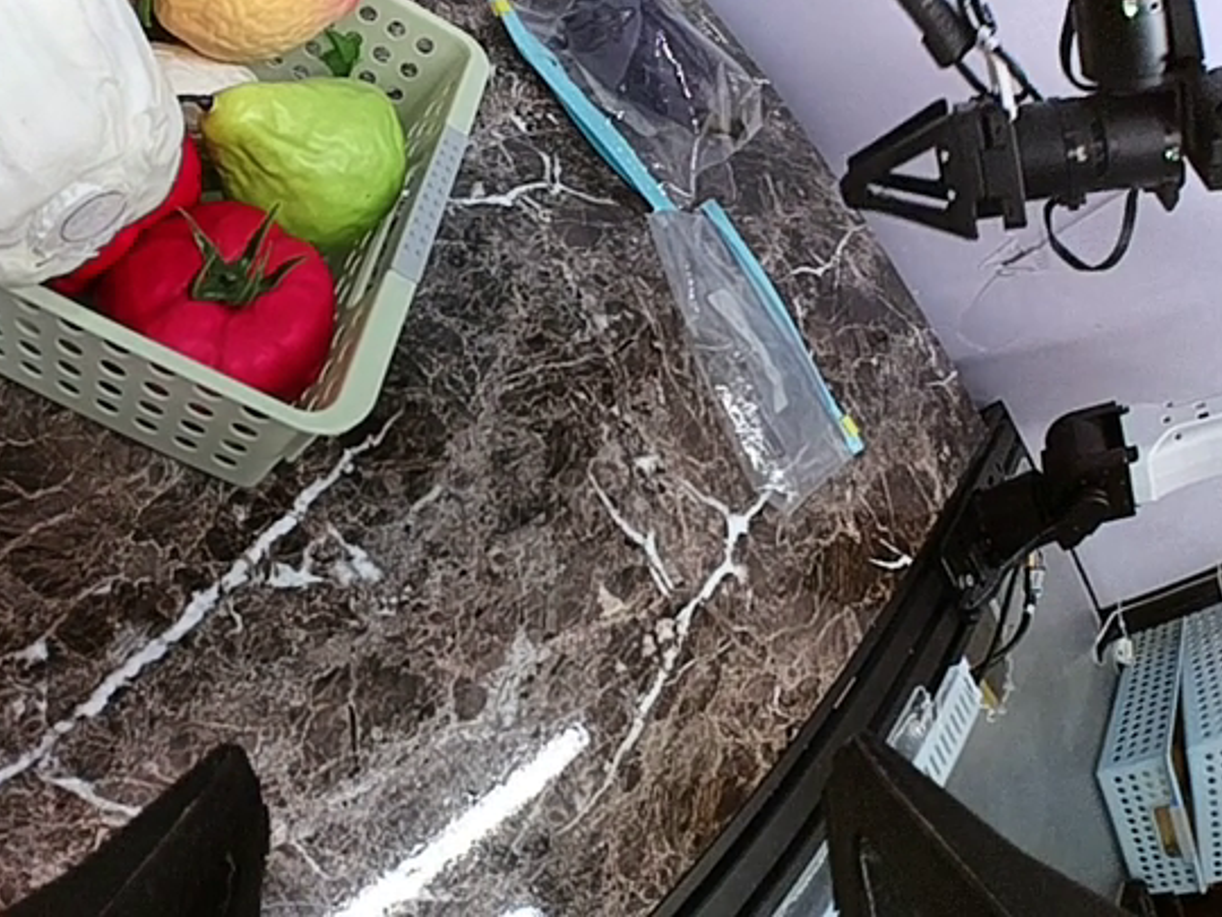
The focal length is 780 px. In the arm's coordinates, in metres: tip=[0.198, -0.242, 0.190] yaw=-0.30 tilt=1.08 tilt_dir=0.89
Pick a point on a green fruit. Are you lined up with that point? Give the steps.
Green fruit: pixel (311, 148)
Where the gripper would land if lowered vertically: (240, 780)
Offset right in the image ~ -0.028 m, after correcting for the viewing angle (in raw pixels, the point is right of the landing spot)
Offset up in the image ~ 0.191 m
Image right, in the arm's axes = (cos(yaw), sin(yaw)) = (cos(-0.30), sin(-0.30)) = (0.955, -0.296)
Image up, in the arm's axes = (-sin(yaw), cos(yaw)) = (0.296, 0.955)
Move = offset right * image right + offset up * image up = -0.028 * (0.955, -0.296) + 0.191 * (0.296, 0.955) = (0.030, 0.191) m
New position = tip + move = (0.198, -0.242) + (0.030, 0.191) = (0.228, -0.051) m
Length of the move = sqrt(0.030**2 + 0.191**2) = 0.193 m
Lined up (within 0.02 m)? 0.193 >= 0.02, so no
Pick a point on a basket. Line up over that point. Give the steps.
Basket: pixel (134, 386)
Where the gripper would land if lowered vertically: (240, 780)
Offset right in the image ~ -0.059 m
Offset up in the image ~ 0.106 m
Image right, in the arm's axes = (cos(yaw), sin(yaw)) = (cos(-0.30), sin(-0.30)) = (0.955, -0.296)
Image up, in the arm's axes = (-sin(yaw), cos(yaw)) = (0.296, 0.955)
Move = offset right * image right + offset up * image up = -0.059 * (0.955, -0.296) + 0.106 * (0.296, 0.955) = (-0.025, 0.119) m
New position = tip + move = (0.198, -0.242) + (-0.025, 0.119) = (0.173, -0.123) m
Length of the move = sqrt((-0.025)**2 + 0.119**2) = 0.122 m
Lined up before moving (within 0.02 m)? 0.122 >= 0.02, so no
